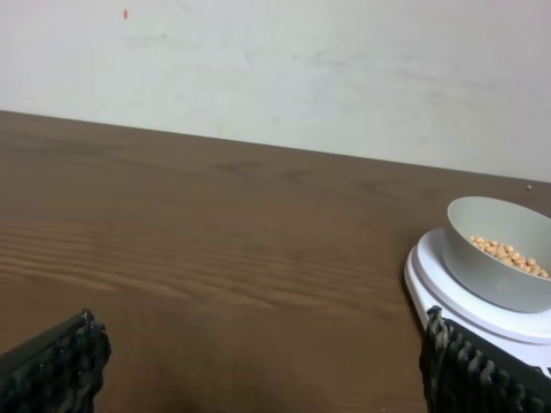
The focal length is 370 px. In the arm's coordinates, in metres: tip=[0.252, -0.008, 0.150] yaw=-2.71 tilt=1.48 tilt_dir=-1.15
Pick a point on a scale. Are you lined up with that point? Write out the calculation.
Scale: at (549, 339)
Spot straight below the gripper: below the image
Error right in the image ≈ 0.241 m
Error up in the image ≈ 0.131 m
Image right, in the arm's axes = (cos(yaw), sin(yaw)) = (cos(-2.71), sin(-2.71)) = (-0.908, -0.418)
Image up, in the arm's axes = (-sin(yaw), cos(yaw)) = (0.418, -0.908)
Move = error right × image right + error up × image up = 0.241 × (-0.908, -0.418) + 0.131 × (0.418, -0.908) = (-0.164, -0.220) m
New position = tip + move = (0.252, -0.008) + (-0.164, -0.220) = (0.088, -0.228) m
Length of the move = √((-0.164)² + (-0.220)²) = 0.274 m
Lined up (within 0.02 m)? 0.274 ≥ 0.02, so no
